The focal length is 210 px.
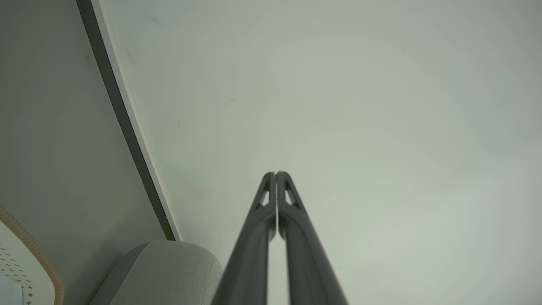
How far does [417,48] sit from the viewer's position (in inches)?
20.87

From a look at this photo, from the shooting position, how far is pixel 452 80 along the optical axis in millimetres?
564

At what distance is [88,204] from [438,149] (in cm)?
108.4

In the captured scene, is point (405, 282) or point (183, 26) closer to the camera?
point (183, 26)

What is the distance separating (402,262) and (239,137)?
0.986 metres

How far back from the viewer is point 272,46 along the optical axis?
0.541 metres

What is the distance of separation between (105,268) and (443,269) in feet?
4.742

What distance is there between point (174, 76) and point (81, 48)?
0.238 m

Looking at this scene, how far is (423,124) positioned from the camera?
63.4 cm

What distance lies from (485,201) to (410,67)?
2.150 feet

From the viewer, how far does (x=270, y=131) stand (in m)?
0.666

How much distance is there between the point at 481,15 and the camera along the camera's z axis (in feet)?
1.574

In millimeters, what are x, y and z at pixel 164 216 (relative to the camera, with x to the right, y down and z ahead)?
(-454, 234, 873)

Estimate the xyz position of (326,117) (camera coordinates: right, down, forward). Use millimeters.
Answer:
(172, -138, 636)

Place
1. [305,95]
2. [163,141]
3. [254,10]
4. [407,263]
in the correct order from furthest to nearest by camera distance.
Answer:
[407,263] > [163,141] > [305,95] > [254,10]

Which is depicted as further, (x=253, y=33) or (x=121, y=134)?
(x=121, y=134)

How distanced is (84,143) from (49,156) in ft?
0.324

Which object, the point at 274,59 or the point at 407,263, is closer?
the point at 274,59

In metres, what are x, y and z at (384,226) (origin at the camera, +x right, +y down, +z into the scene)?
(0.480, 0.273, 0.862)

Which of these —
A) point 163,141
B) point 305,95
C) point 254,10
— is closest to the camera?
point 254,10

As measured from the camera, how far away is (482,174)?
2.329ft

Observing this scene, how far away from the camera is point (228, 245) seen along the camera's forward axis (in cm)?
95.9

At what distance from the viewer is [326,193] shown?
2.580 ft
